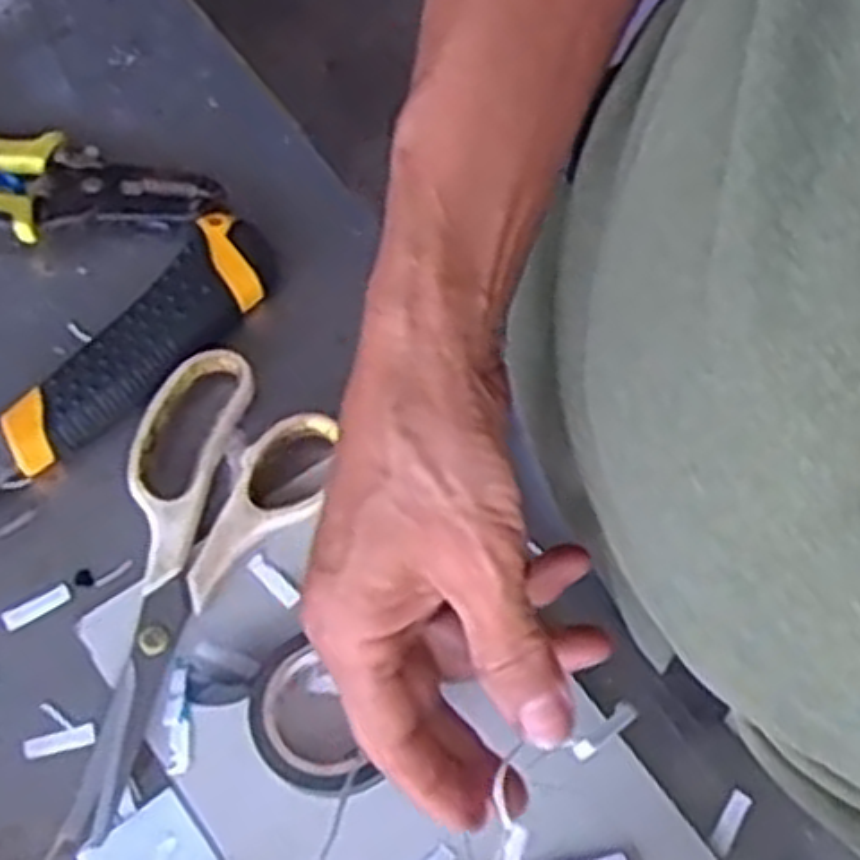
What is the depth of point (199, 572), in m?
0.46
